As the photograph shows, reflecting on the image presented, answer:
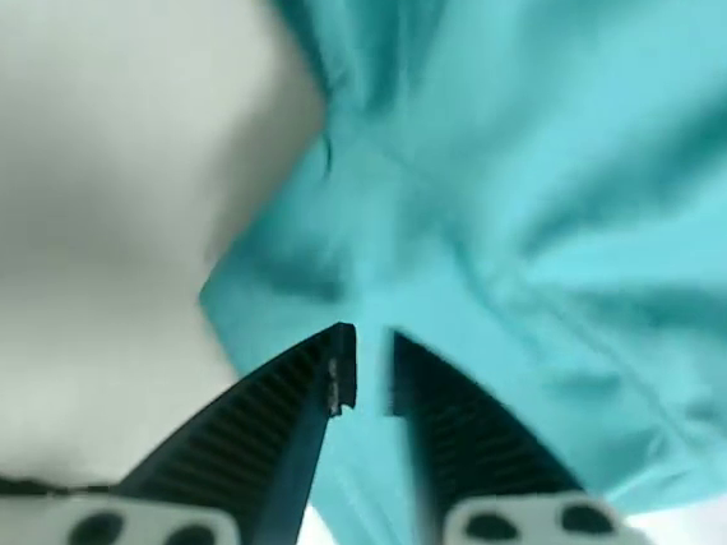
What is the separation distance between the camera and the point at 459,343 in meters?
0.147

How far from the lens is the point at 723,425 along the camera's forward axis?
0.155 metres

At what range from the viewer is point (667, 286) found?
5.76 inches

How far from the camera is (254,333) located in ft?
0.467

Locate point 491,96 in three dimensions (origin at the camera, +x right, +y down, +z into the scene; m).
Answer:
(0.029, -0.040, 0.129)

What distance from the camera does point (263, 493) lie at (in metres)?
0.085

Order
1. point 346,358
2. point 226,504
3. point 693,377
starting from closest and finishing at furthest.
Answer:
point 226,504, point 346,358, point 693,377

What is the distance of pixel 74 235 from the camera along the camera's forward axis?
13.9 centimetres

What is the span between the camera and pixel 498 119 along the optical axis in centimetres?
13.0

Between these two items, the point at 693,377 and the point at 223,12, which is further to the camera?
the point at 693,377

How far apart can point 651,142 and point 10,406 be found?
0.564 ft

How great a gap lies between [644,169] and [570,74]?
3.0 centimetres

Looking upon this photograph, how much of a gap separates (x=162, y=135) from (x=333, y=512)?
10.6 cm

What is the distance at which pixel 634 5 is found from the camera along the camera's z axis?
0.124 meters

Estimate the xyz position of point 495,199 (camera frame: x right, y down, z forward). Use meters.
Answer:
(0.031, -0.017, 0.135)

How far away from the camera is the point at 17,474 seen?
15.7 centimetres

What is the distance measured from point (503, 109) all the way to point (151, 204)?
0.085 metres

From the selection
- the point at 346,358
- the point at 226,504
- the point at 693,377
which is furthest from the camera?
the point at 693,377

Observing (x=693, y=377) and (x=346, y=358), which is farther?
(x=693, y=377)

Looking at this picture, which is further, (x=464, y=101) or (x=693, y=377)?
(x=693, y=377)

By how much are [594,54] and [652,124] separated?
0.022 meters

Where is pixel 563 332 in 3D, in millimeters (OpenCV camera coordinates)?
(52, 16, 148)
